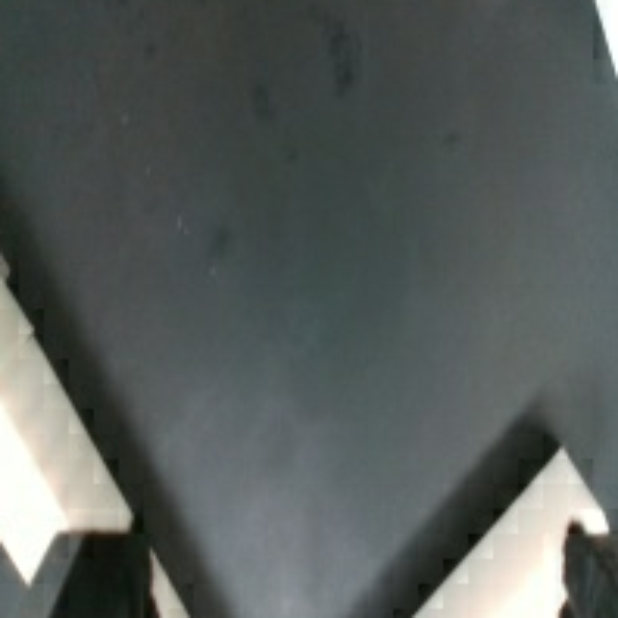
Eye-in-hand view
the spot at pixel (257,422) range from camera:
20 centimeters
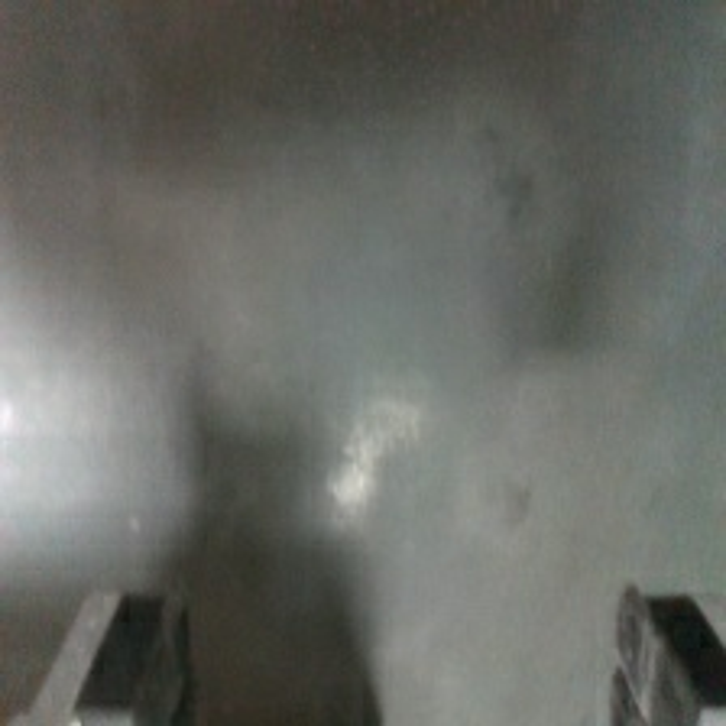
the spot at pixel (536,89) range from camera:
9 centimeters
